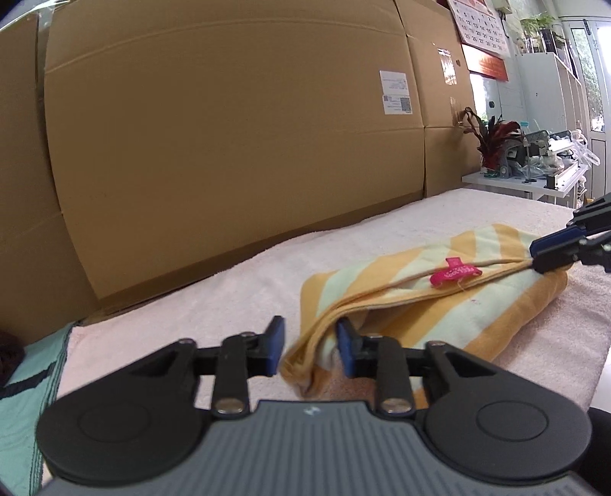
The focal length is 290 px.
<question>Which is nearer to the camera, would you say: point x=484, y=156 or point x=160, y=403?
A. point x=484, y=156
B. point x=160, y=403</question>
<answer>B.</answer>
<question>What's the range from the camera to point x=421, y=281?
A. 9.3 cm
B. 17.3 cm</question>
<answer>B.</answer>
<question>Estimate the camera's range to point x=423, y=94.
A. 51.2 cm
B. 11.4 cm
C. 24.2 cm</question>
<answer>A.</answer>
<question>Please report the distance between the lens and point x=239, y=182.
A. 19.2 cm
B. 39.7 cm
C. 82.1 cm</question>
<answer>B.</answer>
<question>how about point x=185, y=323, is it farther than 60 cm from the camera
A. Yes
B. No</question>
<answer>B.</answer>
<question>Does point x=277, y=62 fall at a range of less than 20 cm from the camera?
A. No
B. Yes</question>
<answer>A.</answer>
